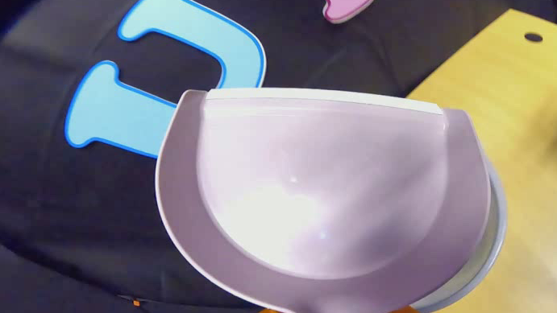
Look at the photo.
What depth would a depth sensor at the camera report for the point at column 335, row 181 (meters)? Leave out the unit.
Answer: 0.157
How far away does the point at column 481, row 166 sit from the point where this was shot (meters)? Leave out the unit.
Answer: 0.123
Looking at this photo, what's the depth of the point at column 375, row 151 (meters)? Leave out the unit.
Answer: 0.160
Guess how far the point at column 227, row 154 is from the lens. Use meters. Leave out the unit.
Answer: 0.169
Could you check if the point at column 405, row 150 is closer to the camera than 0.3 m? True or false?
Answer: True
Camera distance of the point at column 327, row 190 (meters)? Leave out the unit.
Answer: 0.156
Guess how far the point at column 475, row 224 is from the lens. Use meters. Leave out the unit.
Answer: 0.107
